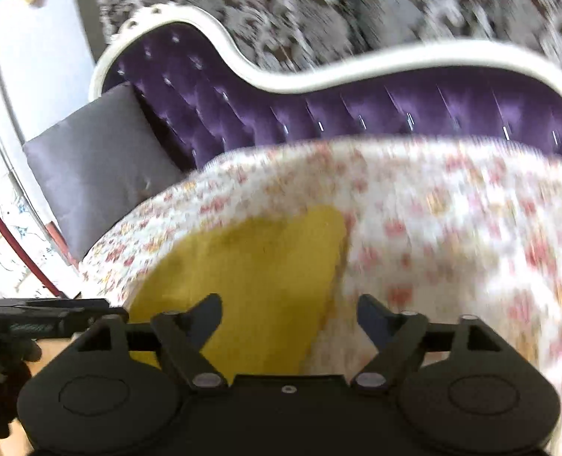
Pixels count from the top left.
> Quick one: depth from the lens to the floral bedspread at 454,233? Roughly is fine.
10 in
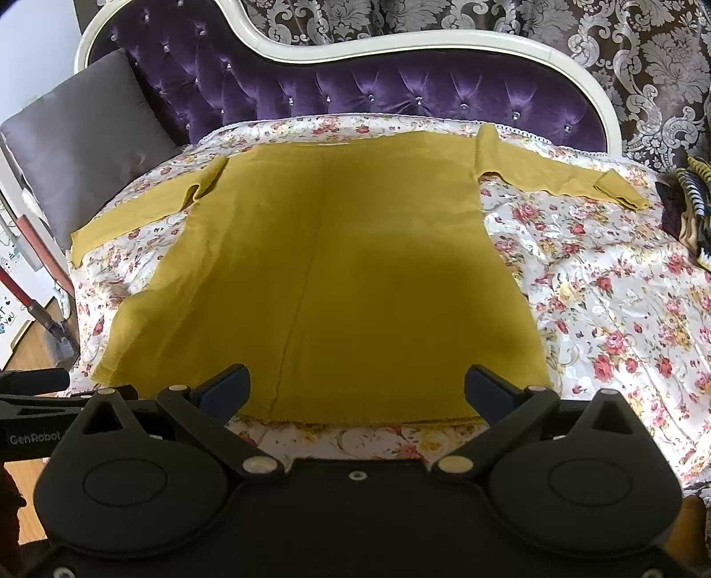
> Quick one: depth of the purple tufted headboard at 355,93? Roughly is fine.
23 in
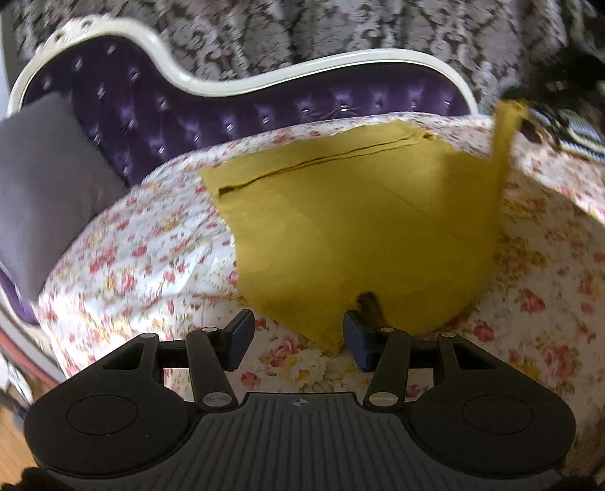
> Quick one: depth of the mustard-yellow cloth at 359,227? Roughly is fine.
11 in
